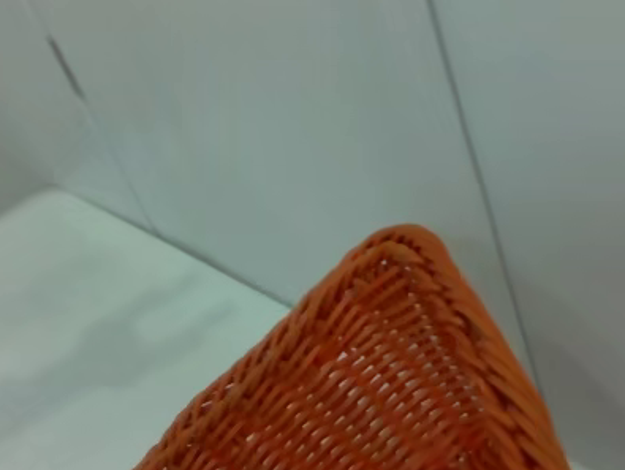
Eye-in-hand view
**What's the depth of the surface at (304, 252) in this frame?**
0.532 m

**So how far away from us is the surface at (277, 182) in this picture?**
0.502 m

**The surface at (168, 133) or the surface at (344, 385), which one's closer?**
the surface at (344, 385)

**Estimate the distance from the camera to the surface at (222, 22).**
0.441 m

